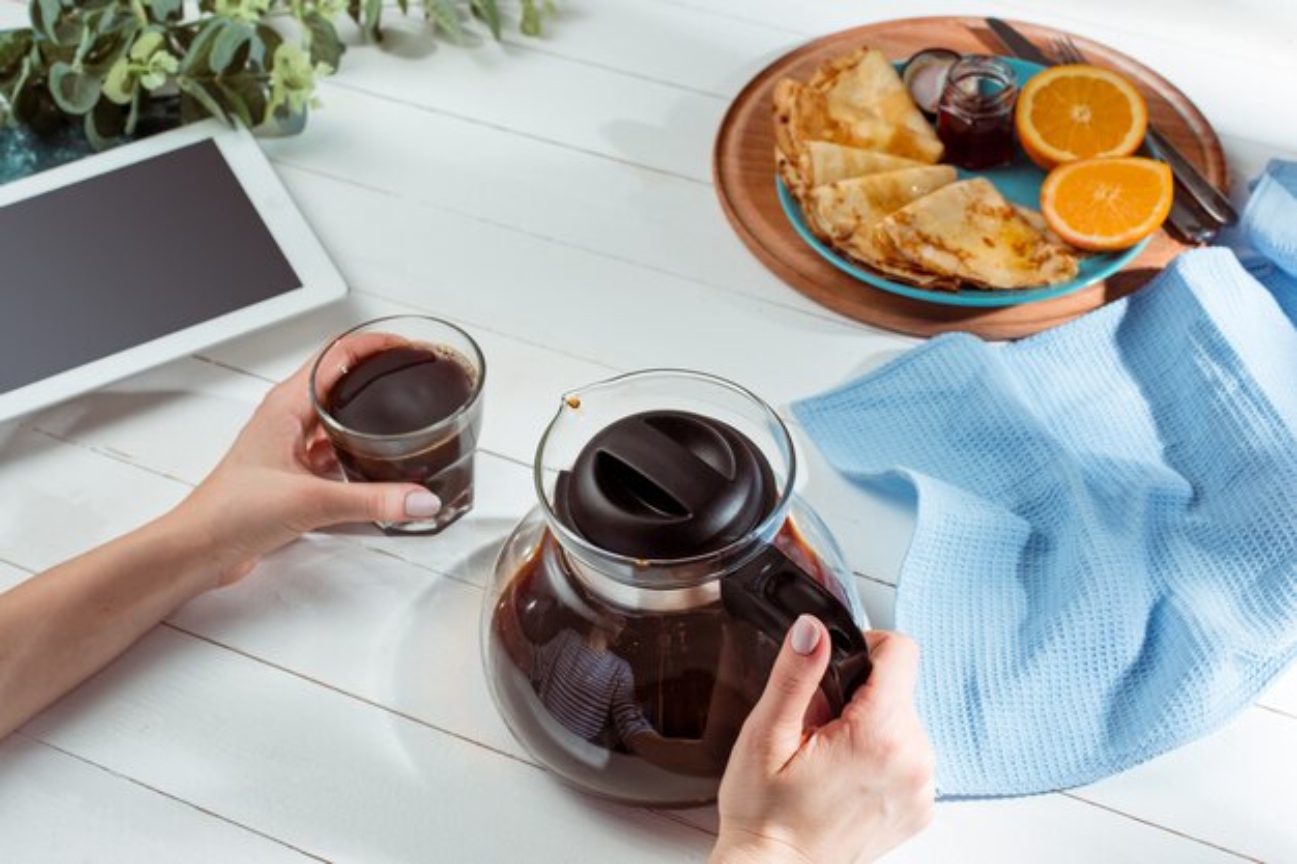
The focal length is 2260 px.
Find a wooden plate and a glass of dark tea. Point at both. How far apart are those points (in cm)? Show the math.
Wooden plate: at (904, 311), depth ≈ 121.1 cm
Glass of dark tea: at (405, 409), depth ≈ 106.5 cm
Offset in the image plane ≈ 25.7 cm
Depth offset = 121.1 - 106.5 = 14.6 cm
Distance = √(offset in the image plane² + depth offset²) = √(25.7² + 14.6²) = 29.6 cm
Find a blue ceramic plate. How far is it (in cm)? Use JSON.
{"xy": [1016, 191], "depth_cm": 126.8}
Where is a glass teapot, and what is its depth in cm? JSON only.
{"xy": [657, 587], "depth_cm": 92.4}
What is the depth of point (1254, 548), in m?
1.071
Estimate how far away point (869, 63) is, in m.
1.300
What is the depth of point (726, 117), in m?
1.326
